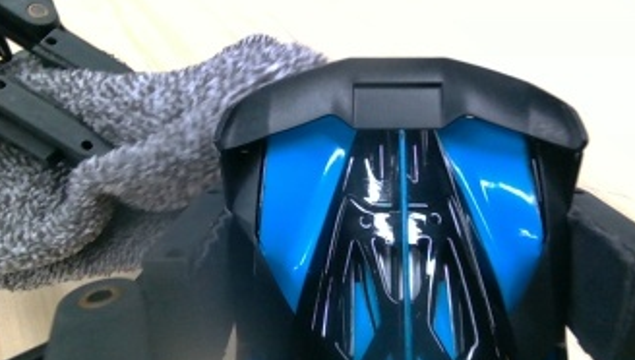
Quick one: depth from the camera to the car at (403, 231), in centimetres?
about 7.2 centimetres
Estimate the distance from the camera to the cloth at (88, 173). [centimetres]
about 11.5 centimetres
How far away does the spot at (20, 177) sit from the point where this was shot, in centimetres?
about 12.7 centimetres
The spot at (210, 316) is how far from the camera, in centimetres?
about 6.7 centimetres
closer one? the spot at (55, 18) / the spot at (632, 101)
the spot at (55, 18)
